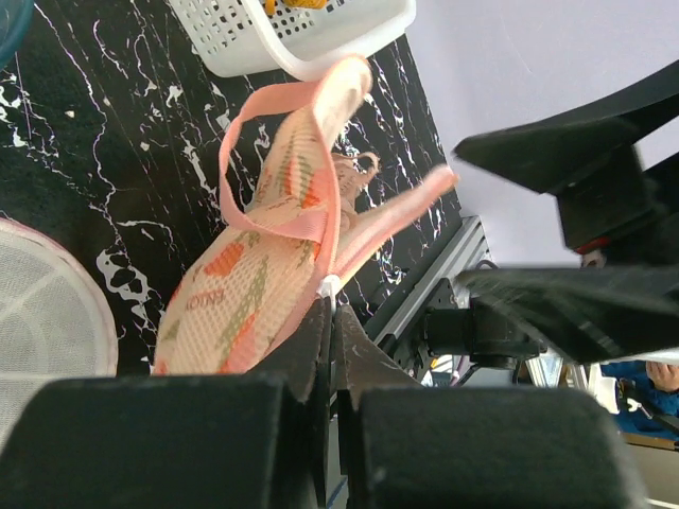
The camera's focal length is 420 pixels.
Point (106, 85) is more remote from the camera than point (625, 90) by 78 mm.
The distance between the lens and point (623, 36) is 558 mm.
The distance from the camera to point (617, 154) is 219 mm.
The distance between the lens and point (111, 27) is 289 mm.
